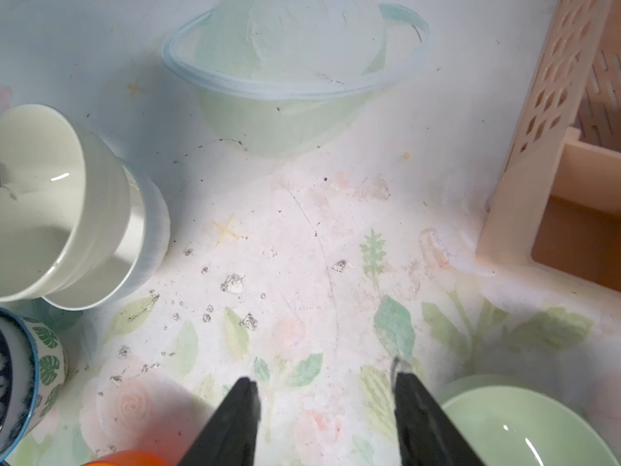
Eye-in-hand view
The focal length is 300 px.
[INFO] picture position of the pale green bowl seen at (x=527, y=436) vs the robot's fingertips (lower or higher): lower
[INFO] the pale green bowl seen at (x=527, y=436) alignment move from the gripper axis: right: 6.1 inches and down: 5.8 inches
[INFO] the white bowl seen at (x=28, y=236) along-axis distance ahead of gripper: 4.9 inches
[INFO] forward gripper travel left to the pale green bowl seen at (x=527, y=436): 2.7 inches
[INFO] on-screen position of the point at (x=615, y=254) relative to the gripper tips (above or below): above
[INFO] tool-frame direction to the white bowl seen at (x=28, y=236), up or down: down
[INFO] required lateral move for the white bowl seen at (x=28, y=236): left
